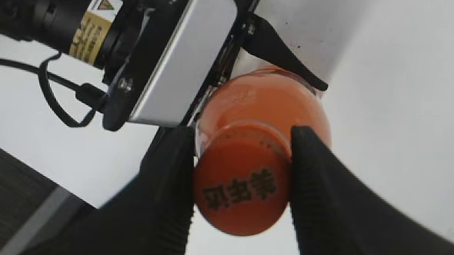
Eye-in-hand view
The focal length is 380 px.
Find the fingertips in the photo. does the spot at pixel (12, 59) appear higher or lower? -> higher
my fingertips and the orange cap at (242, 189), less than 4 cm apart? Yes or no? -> yes
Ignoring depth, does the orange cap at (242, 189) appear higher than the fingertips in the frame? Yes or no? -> no
